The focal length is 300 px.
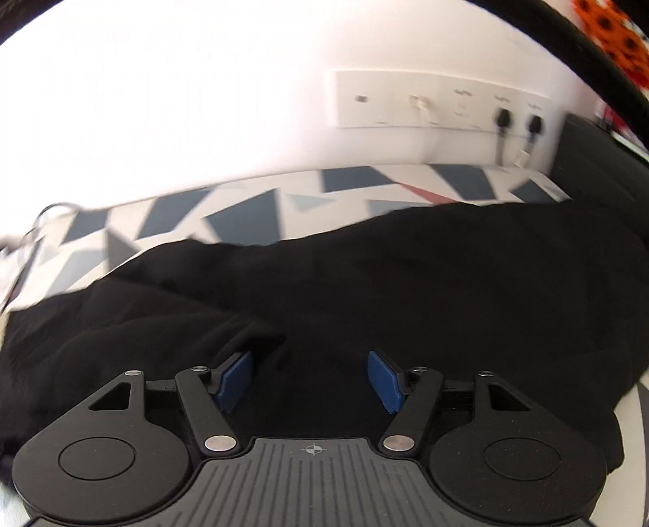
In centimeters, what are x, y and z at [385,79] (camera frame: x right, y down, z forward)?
(9.9, -27.3, 33.5)

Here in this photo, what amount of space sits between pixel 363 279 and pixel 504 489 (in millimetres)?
219

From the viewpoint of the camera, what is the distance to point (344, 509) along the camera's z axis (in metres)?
0.04

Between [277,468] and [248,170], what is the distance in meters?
0.42

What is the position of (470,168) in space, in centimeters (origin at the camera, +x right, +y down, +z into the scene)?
(25.4, -18.2, 41.6)

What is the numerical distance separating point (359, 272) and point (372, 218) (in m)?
0.08

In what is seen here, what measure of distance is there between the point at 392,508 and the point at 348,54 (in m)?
0.43

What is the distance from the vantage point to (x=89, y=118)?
30.7cm

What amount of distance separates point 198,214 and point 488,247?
1.118 ft

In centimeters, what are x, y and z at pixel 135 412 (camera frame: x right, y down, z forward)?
(-4.5, 3.3, 6.3)

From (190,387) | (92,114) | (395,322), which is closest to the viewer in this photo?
(190,387)

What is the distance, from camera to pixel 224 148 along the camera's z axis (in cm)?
38.4

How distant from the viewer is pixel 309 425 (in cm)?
17.2

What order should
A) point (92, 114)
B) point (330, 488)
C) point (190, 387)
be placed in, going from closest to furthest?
1. point (330, 488)
2. point (190, 387)
3. point (92, 114)

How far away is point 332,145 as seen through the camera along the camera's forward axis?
1.312 ft

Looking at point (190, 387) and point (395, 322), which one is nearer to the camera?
point (190, 387)

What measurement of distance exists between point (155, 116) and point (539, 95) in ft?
2.01

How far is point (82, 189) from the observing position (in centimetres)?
38.2

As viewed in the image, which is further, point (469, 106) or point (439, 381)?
point (469, 106)

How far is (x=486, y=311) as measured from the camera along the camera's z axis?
215 millimetres

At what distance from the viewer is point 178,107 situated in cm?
33.2

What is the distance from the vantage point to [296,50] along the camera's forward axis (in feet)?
0.99

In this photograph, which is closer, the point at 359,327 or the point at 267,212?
the point at 359,327
